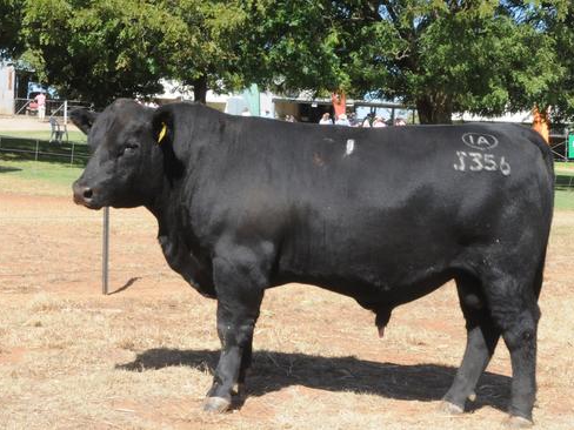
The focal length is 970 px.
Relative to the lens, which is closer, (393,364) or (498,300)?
(498,300)

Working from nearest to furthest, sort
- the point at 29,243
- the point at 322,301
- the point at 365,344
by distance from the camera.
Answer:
1. the point at 365,344
2. the point at 322,301
3. the point at 29,243

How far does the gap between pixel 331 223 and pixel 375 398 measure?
1299 millimetres

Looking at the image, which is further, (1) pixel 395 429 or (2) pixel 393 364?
(2) pixel 393 364

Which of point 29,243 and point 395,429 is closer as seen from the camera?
point 395,429

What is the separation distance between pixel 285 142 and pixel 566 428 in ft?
8.10

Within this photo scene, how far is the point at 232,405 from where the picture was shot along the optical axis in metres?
6.04

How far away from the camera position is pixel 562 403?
6519 millimetres

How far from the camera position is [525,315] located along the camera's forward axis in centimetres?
591

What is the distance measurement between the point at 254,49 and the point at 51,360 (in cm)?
2263

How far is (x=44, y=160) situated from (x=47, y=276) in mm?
19165

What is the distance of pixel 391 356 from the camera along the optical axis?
307 inches

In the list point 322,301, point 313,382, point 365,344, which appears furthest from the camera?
point 322,301

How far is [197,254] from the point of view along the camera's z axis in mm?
6078

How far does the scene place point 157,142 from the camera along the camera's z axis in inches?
236

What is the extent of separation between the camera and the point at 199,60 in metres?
26.7

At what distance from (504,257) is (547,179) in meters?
0.59

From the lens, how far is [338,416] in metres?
5.91

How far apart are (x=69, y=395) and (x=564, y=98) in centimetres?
2645

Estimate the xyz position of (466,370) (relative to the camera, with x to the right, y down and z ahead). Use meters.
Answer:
(1.16, 1.01, 6.29)

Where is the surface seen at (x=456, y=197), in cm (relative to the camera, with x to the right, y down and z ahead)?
(102, -10, 584)

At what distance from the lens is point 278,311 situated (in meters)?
9.21

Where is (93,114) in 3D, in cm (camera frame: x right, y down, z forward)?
(-122, -64, 616)
